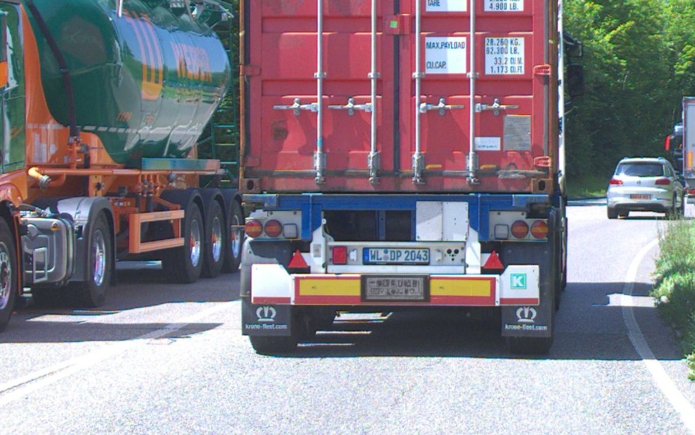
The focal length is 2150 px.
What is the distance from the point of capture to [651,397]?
1375 centimetres

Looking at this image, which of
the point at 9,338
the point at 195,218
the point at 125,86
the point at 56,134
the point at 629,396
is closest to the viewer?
the point at 629,396

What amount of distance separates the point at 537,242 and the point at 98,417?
4496 mm

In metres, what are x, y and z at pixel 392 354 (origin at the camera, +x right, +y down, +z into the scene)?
(0.35, 1.05, 16.57)

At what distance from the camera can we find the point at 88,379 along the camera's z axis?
14.9m

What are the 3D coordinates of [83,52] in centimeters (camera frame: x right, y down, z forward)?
(-293, -182, 2408)

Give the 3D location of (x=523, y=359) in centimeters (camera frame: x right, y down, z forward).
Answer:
(132, 106, 1619)

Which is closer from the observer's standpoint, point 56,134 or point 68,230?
point 56,134

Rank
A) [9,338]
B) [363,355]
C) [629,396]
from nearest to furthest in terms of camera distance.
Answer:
[629,396] < [363,355] < [9,338]

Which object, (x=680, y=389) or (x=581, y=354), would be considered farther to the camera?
(x=581, y=354)

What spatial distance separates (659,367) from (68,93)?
10.0 metres

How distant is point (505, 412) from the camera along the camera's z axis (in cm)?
1287

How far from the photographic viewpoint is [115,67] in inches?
950

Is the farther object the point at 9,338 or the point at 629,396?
the point at 9,338

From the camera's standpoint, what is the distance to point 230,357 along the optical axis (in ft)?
53.3

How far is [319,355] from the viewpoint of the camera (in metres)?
16.6

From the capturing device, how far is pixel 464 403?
13.4 m

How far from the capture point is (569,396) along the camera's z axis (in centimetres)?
1362

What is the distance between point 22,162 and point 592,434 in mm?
8922

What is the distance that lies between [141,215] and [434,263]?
27.8 feet

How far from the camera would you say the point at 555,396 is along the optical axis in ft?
45.4

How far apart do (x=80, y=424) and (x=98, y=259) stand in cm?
1011

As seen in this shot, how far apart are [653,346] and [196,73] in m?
10.3
